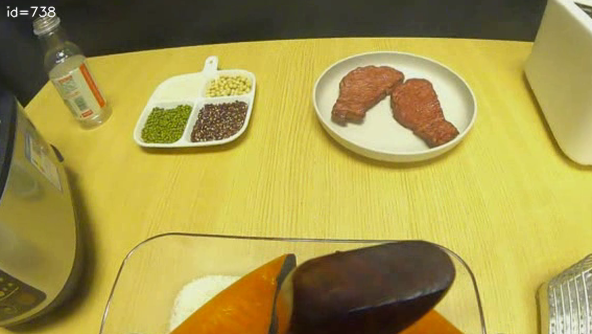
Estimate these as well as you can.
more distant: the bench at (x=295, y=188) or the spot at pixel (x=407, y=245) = The bench at (x=295, y=188).
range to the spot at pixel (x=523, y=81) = 40.5 cm.
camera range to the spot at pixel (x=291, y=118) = 40.7 cm.
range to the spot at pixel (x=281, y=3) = 51.7 cm.
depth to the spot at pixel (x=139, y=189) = 35.8 cm.
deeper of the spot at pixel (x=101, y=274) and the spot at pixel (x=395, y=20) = The spot at pixel (x=395, y=20).
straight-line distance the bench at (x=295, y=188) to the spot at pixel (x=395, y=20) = 42.8 cm.
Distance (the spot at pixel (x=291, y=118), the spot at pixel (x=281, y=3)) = 27.7 cm.
